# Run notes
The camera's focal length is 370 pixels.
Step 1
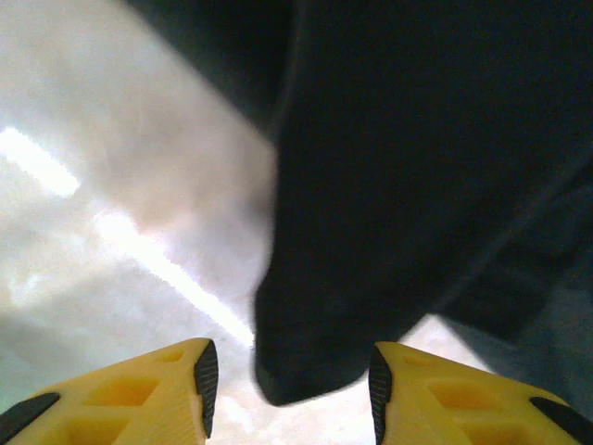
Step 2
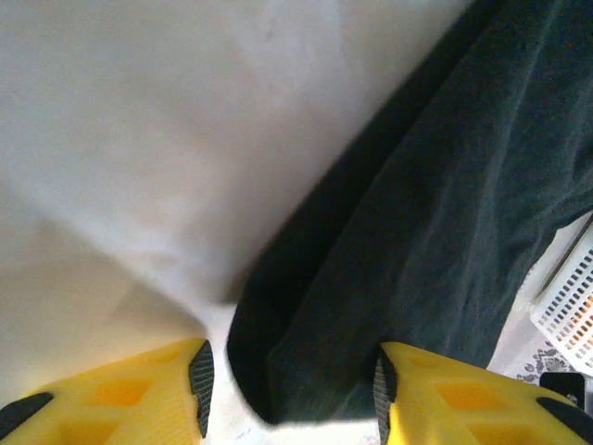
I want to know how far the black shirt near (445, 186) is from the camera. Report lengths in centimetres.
About 9.5 centimeters.
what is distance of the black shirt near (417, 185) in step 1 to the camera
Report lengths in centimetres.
About 14.3 centimeters.
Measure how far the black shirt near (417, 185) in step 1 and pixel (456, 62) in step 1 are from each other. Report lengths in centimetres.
About 4.5 centimeters.
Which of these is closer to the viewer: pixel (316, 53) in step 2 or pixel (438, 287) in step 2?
Pixel (316, 53) in step 2.
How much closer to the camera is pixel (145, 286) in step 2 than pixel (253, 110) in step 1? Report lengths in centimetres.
4.8 centimeters.
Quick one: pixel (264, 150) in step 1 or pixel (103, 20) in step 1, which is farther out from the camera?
Pixel (264, 150) in step 1.
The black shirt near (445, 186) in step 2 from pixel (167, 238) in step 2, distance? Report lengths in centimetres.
About 7.0 centimeters.
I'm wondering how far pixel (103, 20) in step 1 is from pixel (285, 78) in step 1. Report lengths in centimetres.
About 5.6 centimeters.
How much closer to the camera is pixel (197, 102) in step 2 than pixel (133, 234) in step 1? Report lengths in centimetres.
6.8 centimeters.
